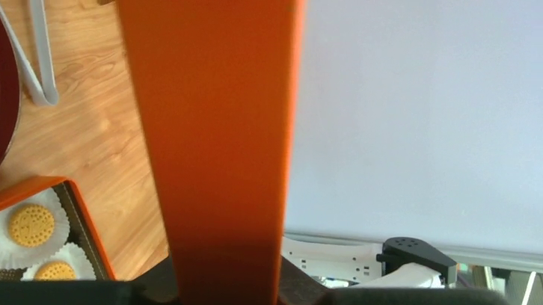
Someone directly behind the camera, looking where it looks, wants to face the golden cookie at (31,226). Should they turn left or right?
left
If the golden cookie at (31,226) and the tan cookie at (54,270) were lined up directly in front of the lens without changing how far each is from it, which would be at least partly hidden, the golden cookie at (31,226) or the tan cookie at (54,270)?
the golden cookie
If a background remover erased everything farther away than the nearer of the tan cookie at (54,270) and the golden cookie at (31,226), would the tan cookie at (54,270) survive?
yes
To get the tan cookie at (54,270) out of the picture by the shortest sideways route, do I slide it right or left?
left
